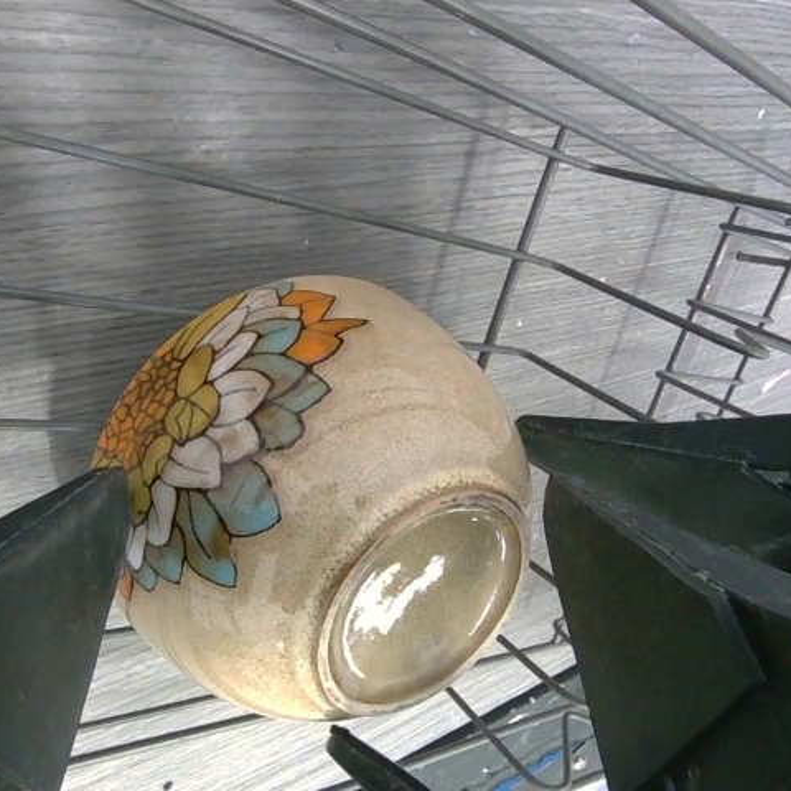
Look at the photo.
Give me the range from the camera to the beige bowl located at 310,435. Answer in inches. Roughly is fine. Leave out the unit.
5

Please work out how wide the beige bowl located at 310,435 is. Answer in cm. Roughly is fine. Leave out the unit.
8

